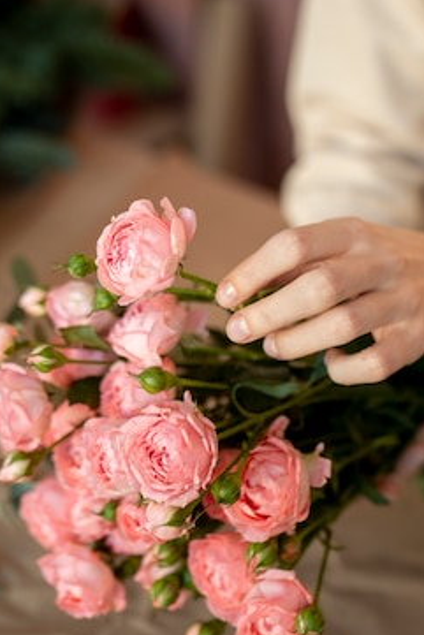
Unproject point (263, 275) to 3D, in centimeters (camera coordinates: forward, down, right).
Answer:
(51, -2, 3)

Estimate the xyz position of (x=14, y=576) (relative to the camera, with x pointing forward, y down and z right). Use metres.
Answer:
(0.72, 0.18, -0.14)

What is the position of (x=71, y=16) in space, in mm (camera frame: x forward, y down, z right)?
(1488, -452, -211)

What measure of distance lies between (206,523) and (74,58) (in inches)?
42.4

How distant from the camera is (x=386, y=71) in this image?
93 centimetres

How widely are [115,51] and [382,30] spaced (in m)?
0.67

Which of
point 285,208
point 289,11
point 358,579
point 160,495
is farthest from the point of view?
point 289,11

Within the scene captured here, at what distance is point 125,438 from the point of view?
0.49 m

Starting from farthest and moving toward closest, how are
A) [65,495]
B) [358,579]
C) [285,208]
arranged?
[285,208]
[358,579]
[65,495]

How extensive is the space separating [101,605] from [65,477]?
0.08m

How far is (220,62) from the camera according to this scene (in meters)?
1.74

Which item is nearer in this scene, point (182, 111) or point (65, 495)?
point (65, 495)

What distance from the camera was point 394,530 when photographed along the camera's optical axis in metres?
0.75

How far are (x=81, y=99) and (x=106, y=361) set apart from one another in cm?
106

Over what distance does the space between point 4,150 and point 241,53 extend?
59 cm

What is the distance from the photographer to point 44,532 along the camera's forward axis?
1.94 ft

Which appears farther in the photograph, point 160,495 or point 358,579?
point 358,579

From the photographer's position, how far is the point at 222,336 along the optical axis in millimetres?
634

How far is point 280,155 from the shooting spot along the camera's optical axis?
1880mm

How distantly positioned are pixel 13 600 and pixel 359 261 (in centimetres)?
36

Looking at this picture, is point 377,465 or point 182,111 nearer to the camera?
point 377,465

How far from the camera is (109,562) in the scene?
60 cm

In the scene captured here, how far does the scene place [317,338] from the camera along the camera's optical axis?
0.52 m
